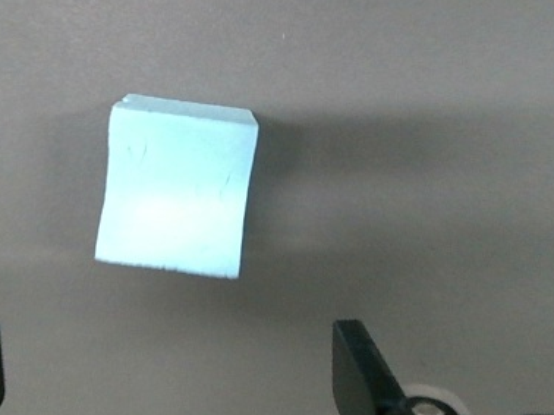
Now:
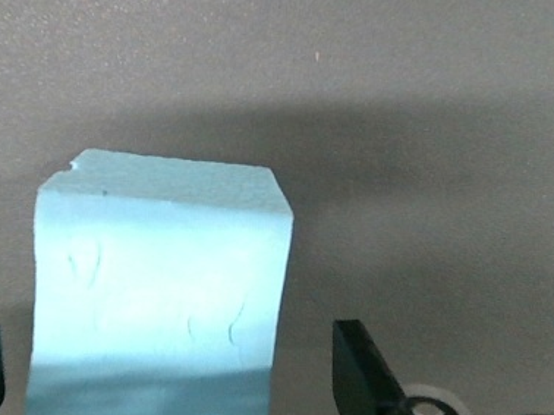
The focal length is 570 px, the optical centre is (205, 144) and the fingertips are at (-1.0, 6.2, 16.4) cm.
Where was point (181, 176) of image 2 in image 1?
[193, 111]
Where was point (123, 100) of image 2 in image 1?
[155, 63]
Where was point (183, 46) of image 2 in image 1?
[195, 27]
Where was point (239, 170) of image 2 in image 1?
[230, 110]
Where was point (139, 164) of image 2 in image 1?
[165, 102]
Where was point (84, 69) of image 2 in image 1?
[128, 41]
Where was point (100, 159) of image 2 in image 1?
[140, 98]
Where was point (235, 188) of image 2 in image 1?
[226, 115]
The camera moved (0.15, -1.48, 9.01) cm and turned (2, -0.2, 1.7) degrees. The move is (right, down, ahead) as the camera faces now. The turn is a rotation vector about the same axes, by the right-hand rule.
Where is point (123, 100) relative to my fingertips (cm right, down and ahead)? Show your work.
In image 1: (155, 63)
Lens distortion: small
With the camera's turn undone = (155, 63) rotated by (-2, 0.2, -1.7) degrees = (155, 85)
Parallax in x = 155 - 123 = 32 px
Pixels from centre = 155 - 205 = -50 px
Depth = (focal length * move right - pixels from centre * move ahead) / parallax = (570 * 0.15 - (-50) * 9.01) / 32 = (85.5 - (-450.5)) / 32 = 536 / 32 = 16.8 cm
Right of the camera = (x - centre x) * depth / focal length = (123 - 205) * 16.8 / 570 = -2.4 cm
Down from the camera = (y - centre y) * depth / focal length = (100 - 144) * 16.8 / 570 = -1.3 cm
Offset = (right, down, depth) - fingertips = (-2.4, -1.3, 16.8) - (-1.0, 6.2, 16.4) = (-1.4, -7.5, 0.4) cm
If I closed now, would that point be between the fingertips? no
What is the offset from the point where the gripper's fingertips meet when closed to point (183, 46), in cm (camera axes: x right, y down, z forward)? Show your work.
In image 1: (195, 27)
Lens distortion: small
With the camera's turn undone = (195, 27) rotated by (-2, 0.2, -1.7) degrees = (194, 48)
Parallax in x = 194 - 183 = 11 px
Pixels from centre = 194 - 205 = -11 px
Depth = (focal length * move right - pixels from centre * move ahead) / parallax = (570 * 0.15 - (-11) * 9.01) / 11 = (85.5 - (-99.11)) / 11 = 184.61 / 11 = 16.8 cm
Right of the camera = (x - centre x) * depth / focal length = (183 - 205) * 16.8 / 570 = -0.6 cm
Down from the camera = (y - centre y) * depth / focal length = (46 - 144) * 16.8 / 570 = -2.9 cm
Offset = (right, down, depth) - fingertips = (-0.6, -2.9, 16.8) - (-1.0, 6.2, 16.4) = (0.4, -9.1, 0.4) cm
If I closed now, would that point be between the fingertips? no
